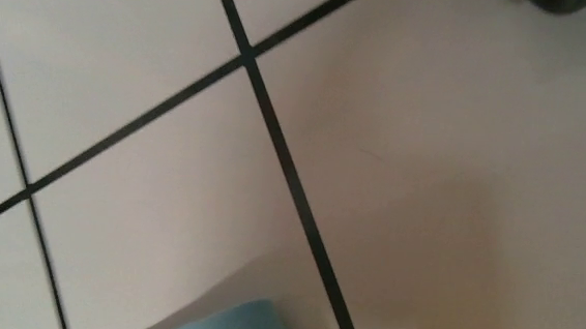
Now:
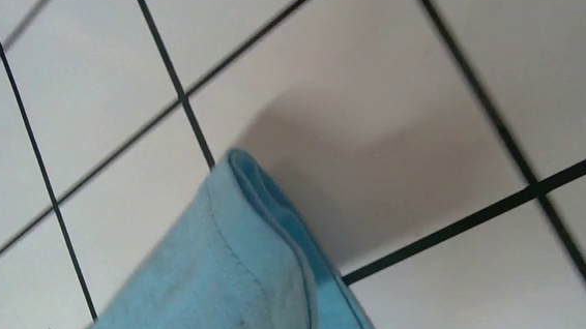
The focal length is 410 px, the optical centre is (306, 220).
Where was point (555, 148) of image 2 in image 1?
out of view
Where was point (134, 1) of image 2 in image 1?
[287, 201]
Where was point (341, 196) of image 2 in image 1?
out of view
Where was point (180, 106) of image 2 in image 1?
out of view
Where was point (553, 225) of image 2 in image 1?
out of view
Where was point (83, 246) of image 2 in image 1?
out of view
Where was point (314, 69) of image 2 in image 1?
out of view
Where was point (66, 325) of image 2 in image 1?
out of view
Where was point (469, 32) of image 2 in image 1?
out of view
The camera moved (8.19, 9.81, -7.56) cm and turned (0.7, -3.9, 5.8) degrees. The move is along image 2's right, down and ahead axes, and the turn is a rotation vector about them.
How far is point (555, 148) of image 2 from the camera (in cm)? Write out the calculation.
In image 1: out of view, so can't triangulate
Estimated depth ≈ 11.8 cm
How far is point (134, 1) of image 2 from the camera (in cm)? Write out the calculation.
In image 1: (287, 201)
Lens distortion: small
Corrected for the turn = (287, 201) rotated by (-0.7, 3.9, -5.8) degrees = (313, 207)
Parallax in y = 207 - 1 = 206 px
Pixels from centre = 207 - 220 = -13 px
Depth = (focal length × move down - pixels from centre × move ahead) / parallax = (410 × 9.81 - (-13) × (-7.56)) / 206 = (4022.1 - 98.28) / 206 = 3923.82 / 206 = 19.0 cm
